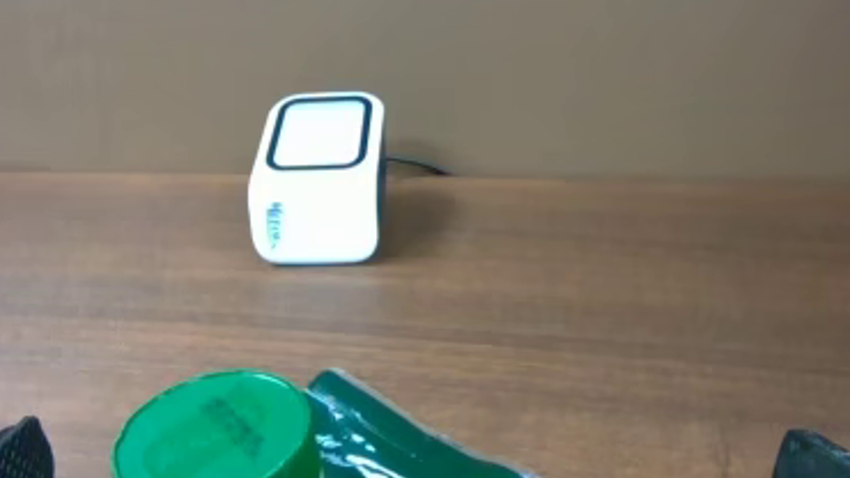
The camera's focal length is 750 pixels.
Width-wise, the white barcode scanner located at column 318, row 159 comes in at 4in.
In camera coordinates, the white barcode scanner located at column 318, row 159 has a depth of 21in.
The camera is separated from the jar located at column 217, row 458 by 9in.
